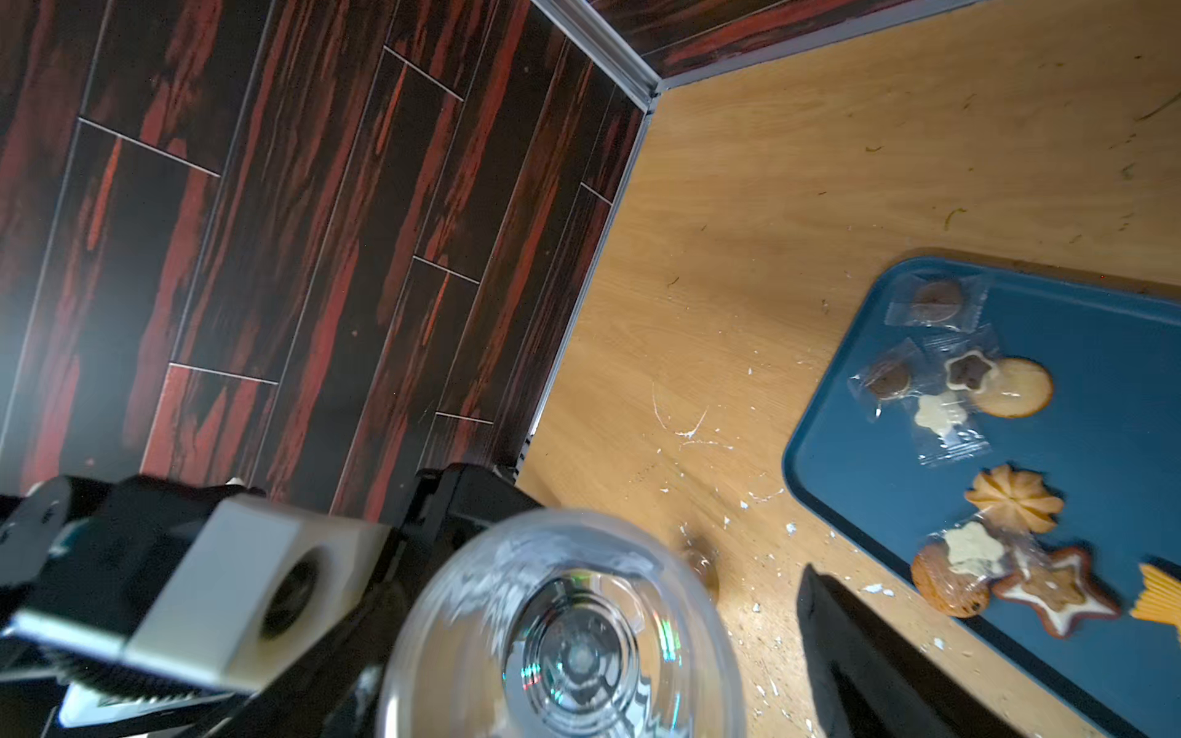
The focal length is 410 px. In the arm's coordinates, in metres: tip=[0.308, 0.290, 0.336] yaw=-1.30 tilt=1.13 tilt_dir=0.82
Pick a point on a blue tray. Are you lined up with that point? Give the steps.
Blue tray: at (887, 498)
Spot straight below the gripper: (936, 579)
Gap right in the image ≈ -0.020 m
Gap up in the image ≈ 0.053 m
Image right, in the arm's axes = (cos(yaw), sin(yaw)) = (cos(-1.30), sin(-1.30)) = (0.267, -0.964)
Image up, in the arm's axes = (-sin(yaw), cos(yaw)) = (0.964, 0.267)
Move = gap right × image right + gap up × image up = -0.020 × (0.267, -0.964) + 0.053 × (0.964, 0.267) = (0.046, 0.033) m
Goal = tip + move = (0.308, 0.290) + (0.046, 0.033) = (0.354, 0.323) m
Distance to move = √(0.046² + 0.033²) = 0.057 m
Lined up (within 0.02 m)? 0.057 ≥ 0.02, so no
